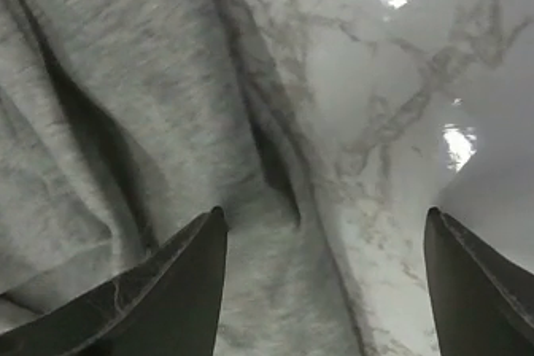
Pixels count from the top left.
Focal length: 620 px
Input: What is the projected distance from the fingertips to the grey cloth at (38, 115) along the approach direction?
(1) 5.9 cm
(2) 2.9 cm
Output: 2
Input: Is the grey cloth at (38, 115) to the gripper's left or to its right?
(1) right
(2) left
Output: 2
